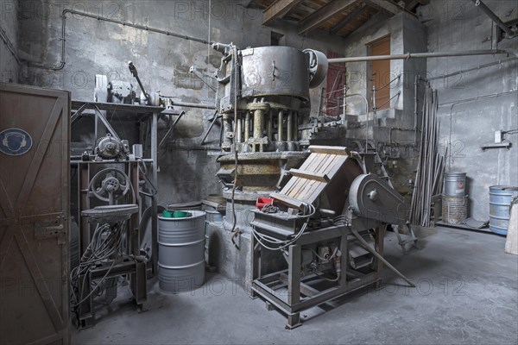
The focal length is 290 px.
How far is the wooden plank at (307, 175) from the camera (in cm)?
279.8
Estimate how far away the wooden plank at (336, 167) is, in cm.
272.5
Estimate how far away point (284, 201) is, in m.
2.672
